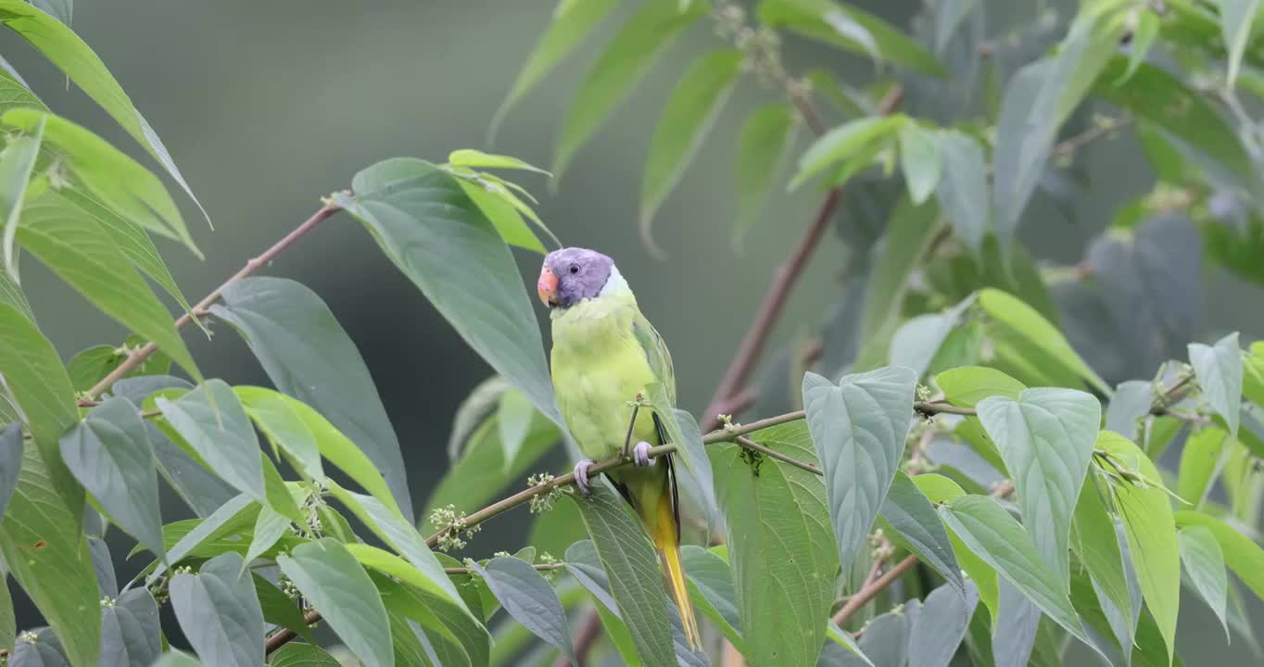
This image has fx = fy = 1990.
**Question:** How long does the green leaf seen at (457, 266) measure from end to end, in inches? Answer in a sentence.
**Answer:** The longest visible dimension of the green leaf seen at (457, 266) is 6.7 inches.

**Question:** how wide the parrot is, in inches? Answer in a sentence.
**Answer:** From the image, the width of the parrot is estimated at 3.2 inches.

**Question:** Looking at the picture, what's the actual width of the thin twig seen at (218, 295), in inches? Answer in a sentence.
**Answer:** A grasp on the thin twig seen at (218, 295) requires a jaw opening of about 0.2 inches.

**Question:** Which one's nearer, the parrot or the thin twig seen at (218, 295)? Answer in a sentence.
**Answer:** Of the parrot and the thin twig seen at (218, 295), the one in front from the camera's view is the thin twig.

